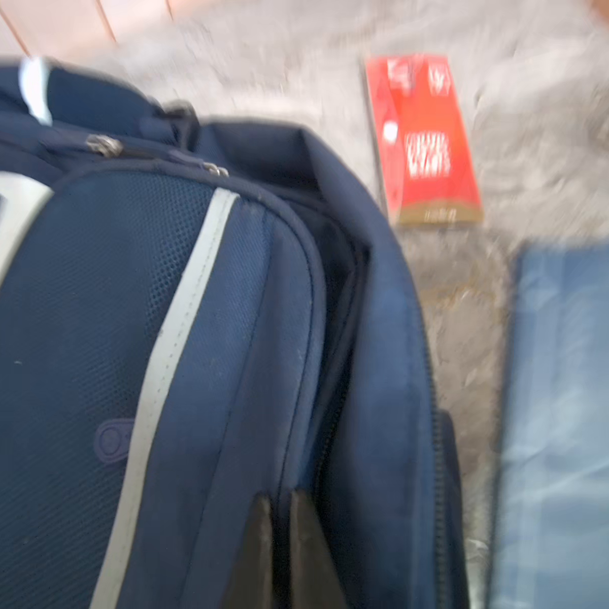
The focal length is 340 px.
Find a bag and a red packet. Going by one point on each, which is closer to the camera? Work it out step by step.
Bag: at (119, 392), depth ≈ 13.1 cm
Red packet: at (419, 132), depth ≈ 29.3 cm
Comparison: 13.1 < 29.3
Answer: bag
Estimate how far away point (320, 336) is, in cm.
10.3
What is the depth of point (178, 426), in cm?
12.1
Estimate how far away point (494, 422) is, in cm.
23.5
